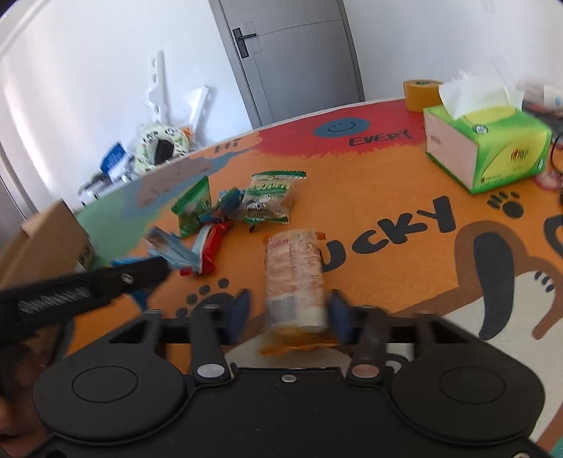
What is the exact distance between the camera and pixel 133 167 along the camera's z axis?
1564 mm

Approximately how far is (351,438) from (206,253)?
20.7cm

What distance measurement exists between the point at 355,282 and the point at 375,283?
0.015 meters

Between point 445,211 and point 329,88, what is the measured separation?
183.1cm

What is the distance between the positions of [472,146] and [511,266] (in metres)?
0.107

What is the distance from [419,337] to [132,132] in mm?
2233

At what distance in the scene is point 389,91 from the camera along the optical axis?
1310mm

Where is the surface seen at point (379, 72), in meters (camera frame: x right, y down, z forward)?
(0.547, -0.971, 1.312)

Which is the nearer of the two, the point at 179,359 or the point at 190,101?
the point at 179,359

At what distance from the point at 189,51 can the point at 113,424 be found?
2004 millimetres

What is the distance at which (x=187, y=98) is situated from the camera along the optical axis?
5.299 ft

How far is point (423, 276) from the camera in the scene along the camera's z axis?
0.165 metres

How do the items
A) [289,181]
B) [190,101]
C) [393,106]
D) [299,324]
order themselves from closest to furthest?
1. [299,324]
2. [289,181]
3. [393,106]
4. [190,101]

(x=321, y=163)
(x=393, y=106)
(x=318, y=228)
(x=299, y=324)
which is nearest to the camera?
(x=299, y=324)

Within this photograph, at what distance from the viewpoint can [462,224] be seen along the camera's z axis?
0.187 m

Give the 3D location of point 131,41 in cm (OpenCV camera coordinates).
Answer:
(-113.5, -137.7, 126.2)

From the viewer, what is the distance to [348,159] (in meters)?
0.316

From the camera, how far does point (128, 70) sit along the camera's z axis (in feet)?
4.589

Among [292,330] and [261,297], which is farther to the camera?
[261,297]

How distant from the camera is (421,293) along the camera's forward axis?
0.511 feet

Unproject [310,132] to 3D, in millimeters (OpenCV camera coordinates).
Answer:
(37, -169, 422)

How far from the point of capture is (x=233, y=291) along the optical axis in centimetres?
20.1

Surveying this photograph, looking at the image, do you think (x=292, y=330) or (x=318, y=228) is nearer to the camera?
(x=292, y=330)
